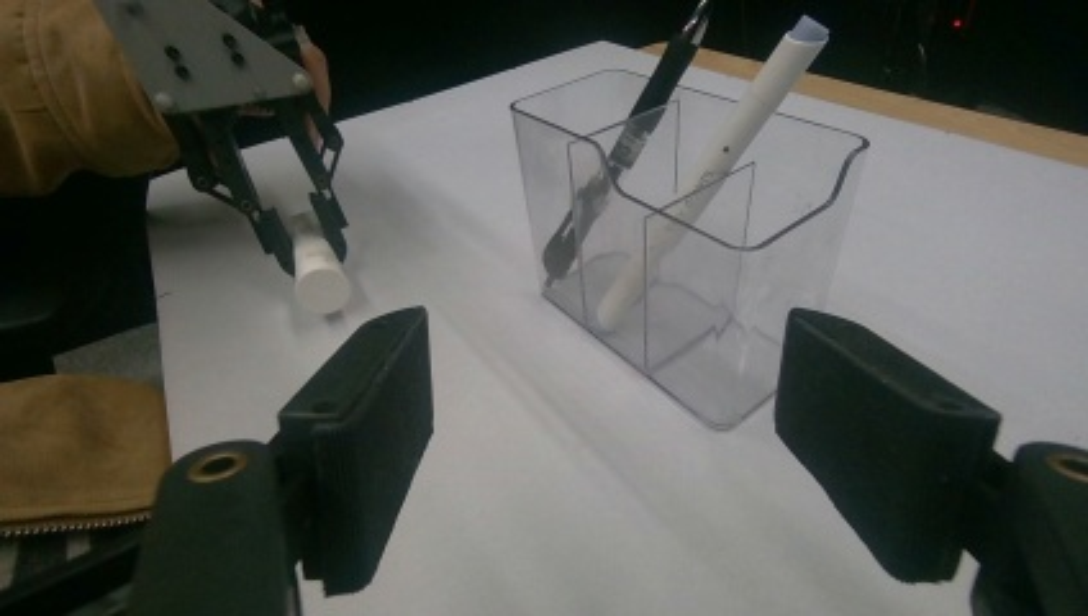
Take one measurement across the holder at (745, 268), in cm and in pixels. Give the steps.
Physical size ≈ 12.7 cm
Edge pixels: (531, 211), (825, 292)
Size in the image = √((825 - 531)² + (292 - 211)²) = 305 px
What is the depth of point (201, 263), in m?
0.36
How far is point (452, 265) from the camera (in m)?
0.33
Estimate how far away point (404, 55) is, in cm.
86.0
